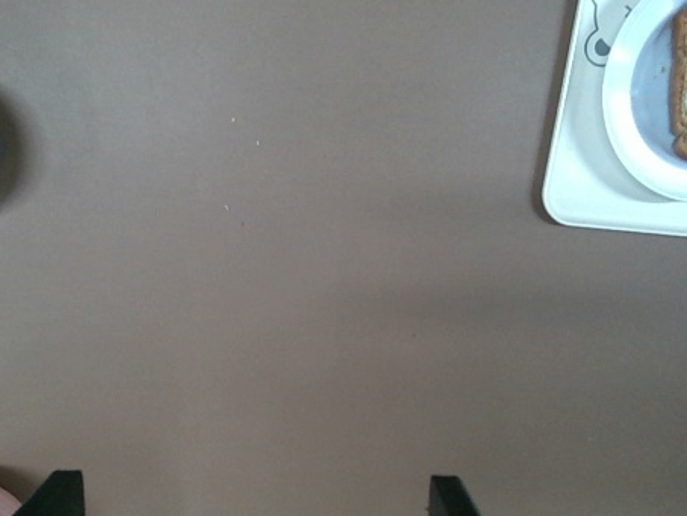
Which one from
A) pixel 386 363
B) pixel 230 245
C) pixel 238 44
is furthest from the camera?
pixel 386 363

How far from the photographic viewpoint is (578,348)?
653 mm

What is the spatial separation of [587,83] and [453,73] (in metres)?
0.134

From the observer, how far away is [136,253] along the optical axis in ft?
1.922

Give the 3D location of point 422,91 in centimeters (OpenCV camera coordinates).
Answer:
(7.6, -16.1, 58.5)

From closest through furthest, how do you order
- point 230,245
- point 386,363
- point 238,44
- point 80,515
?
point 80,515
point 238,44
point 230,245
point 386,363

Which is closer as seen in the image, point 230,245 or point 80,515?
point 80,515

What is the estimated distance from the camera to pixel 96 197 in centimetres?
57.1

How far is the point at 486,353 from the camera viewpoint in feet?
2.111

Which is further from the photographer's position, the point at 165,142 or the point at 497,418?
the point at 497,418

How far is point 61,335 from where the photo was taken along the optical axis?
59.4 centimetres

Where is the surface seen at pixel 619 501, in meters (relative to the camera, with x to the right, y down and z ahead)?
(0.321, 0.285, 0.696)

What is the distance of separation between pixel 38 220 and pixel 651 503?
75.4 cm

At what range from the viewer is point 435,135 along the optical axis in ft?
1.948

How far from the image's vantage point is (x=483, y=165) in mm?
605

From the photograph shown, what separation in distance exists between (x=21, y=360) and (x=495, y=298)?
50.9cm

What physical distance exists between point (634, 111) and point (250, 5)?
0.381 meters

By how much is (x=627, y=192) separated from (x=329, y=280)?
317 mm

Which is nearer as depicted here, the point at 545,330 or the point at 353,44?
the point at 353,44

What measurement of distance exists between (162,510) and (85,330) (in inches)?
8.98

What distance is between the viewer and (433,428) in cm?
65.5

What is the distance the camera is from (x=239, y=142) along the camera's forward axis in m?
0.576

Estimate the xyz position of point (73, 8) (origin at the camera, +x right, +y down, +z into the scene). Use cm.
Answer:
(-25.3, -23.4, 53.7)
